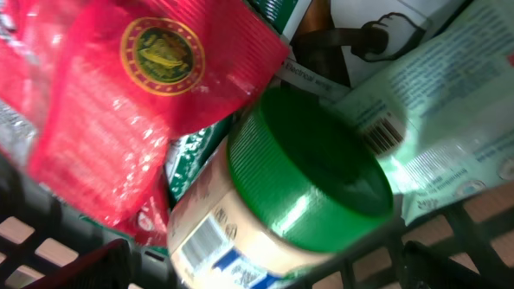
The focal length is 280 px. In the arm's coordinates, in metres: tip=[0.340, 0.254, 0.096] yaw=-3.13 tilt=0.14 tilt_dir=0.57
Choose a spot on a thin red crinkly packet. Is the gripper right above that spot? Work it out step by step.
Thin red crinkly packet: at (167, 61)
Going straight down, the gripper lands at: (260, 251)
Error right in the picture ≈ -0.039 m
Error up in the picture ≈ 0.054 m
Picture right, in the arm's axes = (cos(yaw), sin(yaw)) = (cos(-3.13), sin(-3.13)) = (-1.000, -0.012)
Picture up, in the arm's axes = (-sin(yaw), cos(yaw)) = (0.012, -1.000)
Move = error right × picture right + error up × picture up = -0.039 × (-1.000, -0.012) + 0.054 × (0.012, -1.000) = (0.040, -0.054) m
New position = tip + move = (0.340, 0.254) + (0.040, -0.054) = (0.380, 0.200) m
Distance to move = √(0.040² + (-0.054)²) = 0.067 m
Lined up (within 0.02 m)? 0.067 ≥ 0.02, so no
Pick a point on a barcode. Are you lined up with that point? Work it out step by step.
Barcode: at (207, 242)
Going straight down, the gripper lands at: (260, 251)
Error right in the picture ≈ -0.021 m
Error up in the picture ≈ -0.005 m (as if seen from straight overhead; perspective puts the point's pixel above the landing spot)
Picture right, in the arm's axes = (cos(yaw), sin(yaw)) = (cos(-3.13), sin(-3.13)) = (-1.000, -0.012)
Picture up, in the arm's axes = (-sin(yaw), cos(yaw)) = (0.012, -1.000)
Move = error right × picture right + error up × picture up = -0.021 × (-1.000, -0.012) + (-0.005) × (0.012, -1.000) = (0.021, 0.005) m
New position = tip + move = (0.340, 0.254) + (0.021, 0.005) = (0.361, 0.259) m
Distance to move = √(0.021² + 0.005²) = 0.022 m
Lined up (within 0.02 m)? 0.022 ≥ 0.02, so no
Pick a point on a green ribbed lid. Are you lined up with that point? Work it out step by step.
Green ribbed lid: at (311, 183)
Going straight down, the gripper lands at: (260, 251)
Error right in the picture ≈ 0.014 m
Error up in the picture ≈ 0.029 m
Picture right, in the arm's axes = (cos(yaw), sin(yaw)) = (cos(-3.13), sin(-3.13)) = (-1.000, -0.012)
Picture up, in the arm's axes = (-sin(yaw), cos(yaw)) = (0.012, -1.000)
Move = error right × picture right + error up × picture up = 0.014 × (-1.000, -0.012) + 0.029 × (0.012, -1.000) = (-0.014, -0.029) m
New position = tip + move = (0.340, 0.254) + (-0.014, -0.029) = (0.326, 0.225) m
Distance to move = √((-0.014)² + (-0.029)²) = 0.032 m
Lined up (within 0.02 m)? 0.032 ≥ 0.02, so no
